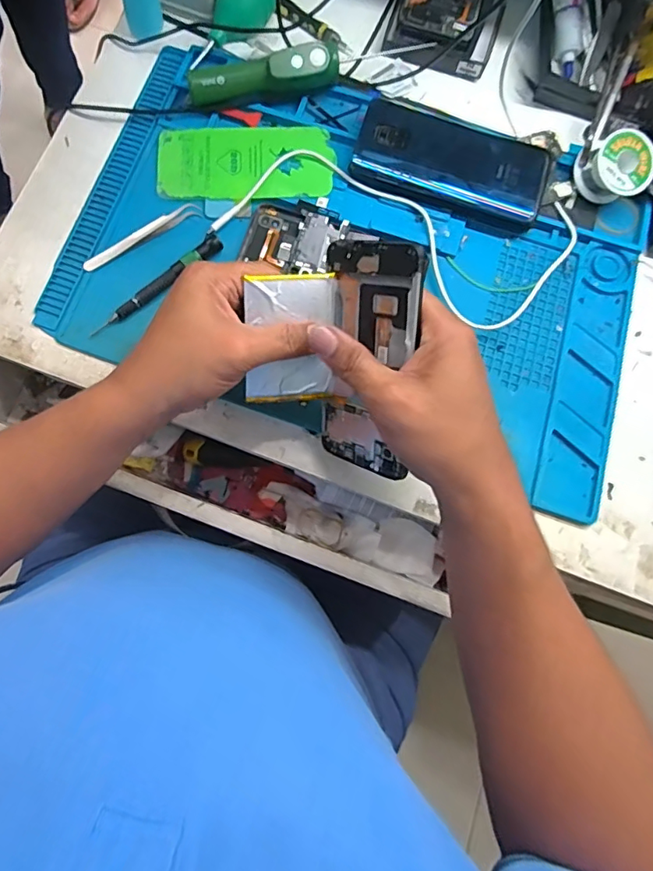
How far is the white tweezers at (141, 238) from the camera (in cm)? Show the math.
Edges: (82, 269), (195, 206)
Real size across the line of sight ≈ 11.3 cm
Size in the image = √((195 − 82)² + (269 − 206)²) = 129 px
Focal length ≈ 510 px
Depth = focal length × real size ÷ size in the image = 510 × 11.3 ÷ 129 = 44.7 cm
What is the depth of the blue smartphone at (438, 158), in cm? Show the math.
Edges: (356, 137), (543, 199)
Real size across the line of sight ≈ 17.2 cm
Size in the image = √((543 − 356)² + (199 − 137)²) = 197 px
Depth = focal length × real size ÷ size in the image = 510 × 17.2 ÷ 197 = 44.5 cm
